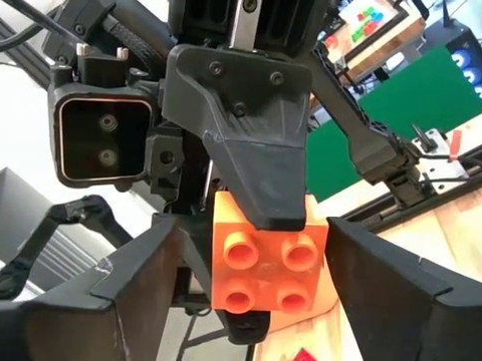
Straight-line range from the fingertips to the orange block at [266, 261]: 1.7 cm.
